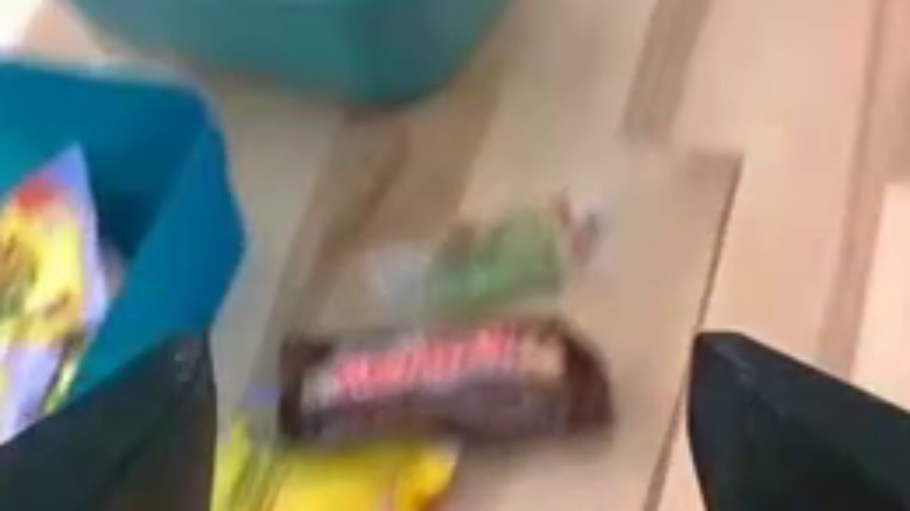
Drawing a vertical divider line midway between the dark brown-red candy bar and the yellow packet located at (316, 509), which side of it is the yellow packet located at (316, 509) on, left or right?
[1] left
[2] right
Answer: [1]
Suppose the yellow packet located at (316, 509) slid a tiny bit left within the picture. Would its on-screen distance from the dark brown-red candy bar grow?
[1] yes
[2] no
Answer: [1]
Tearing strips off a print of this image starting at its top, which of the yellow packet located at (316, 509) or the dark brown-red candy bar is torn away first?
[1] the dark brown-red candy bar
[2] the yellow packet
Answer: [1]
